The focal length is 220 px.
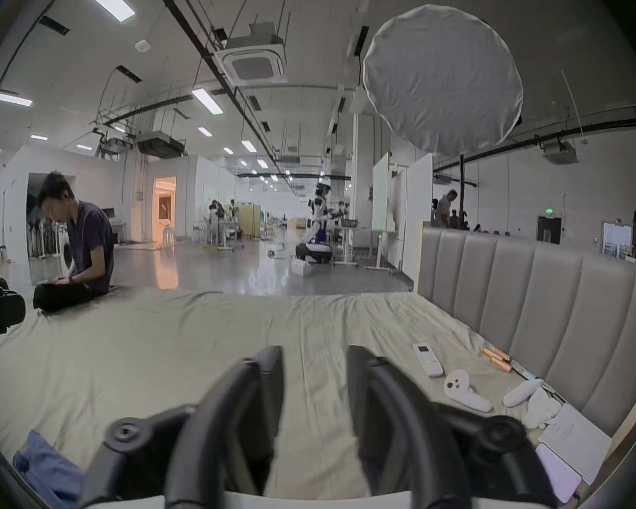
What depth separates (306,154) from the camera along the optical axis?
7283mm

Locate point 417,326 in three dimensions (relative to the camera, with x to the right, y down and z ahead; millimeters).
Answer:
(355, 256, 697)

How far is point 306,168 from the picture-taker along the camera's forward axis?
7329 mm

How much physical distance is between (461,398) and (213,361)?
0.593 meters

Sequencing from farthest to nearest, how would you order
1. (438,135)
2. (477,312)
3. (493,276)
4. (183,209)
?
(183,209), (438,135), (477,312), (493,276)

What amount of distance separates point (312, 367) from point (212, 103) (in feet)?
16.967

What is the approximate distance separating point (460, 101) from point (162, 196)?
8.220 m

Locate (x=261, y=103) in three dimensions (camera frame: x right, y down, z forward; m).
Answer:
(-1.805, -4.851, 5.785)

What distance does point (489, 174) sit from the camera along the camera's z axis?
6.172 meters

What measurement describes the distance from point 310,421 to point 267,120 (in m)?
8.075

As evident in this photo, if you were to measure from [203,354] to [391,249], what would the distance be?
12.856ft

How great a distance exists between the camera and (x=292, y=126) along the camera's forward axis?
6.795 metres

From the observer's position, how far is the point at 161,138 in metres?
4.782

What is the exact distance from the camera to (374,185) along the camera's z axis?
445.6 centimetres

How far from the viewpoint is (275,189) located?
7082mm

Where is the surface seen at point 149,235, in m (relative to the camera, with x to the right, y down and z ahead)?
(-5.732, -0.671, 5.932)

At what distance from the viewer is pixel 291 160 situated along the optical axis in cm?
713.2

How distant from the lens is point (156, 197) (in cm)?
601.5

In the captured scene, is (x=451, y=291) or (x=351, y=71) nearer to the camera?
(x=451, y=291)

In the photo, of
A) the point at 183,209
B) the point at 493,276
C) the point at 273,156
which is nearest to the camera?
the point at 493,276

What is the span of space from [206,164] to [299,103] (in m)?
3.688

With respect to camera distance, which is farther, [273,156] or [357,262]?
[273,156]
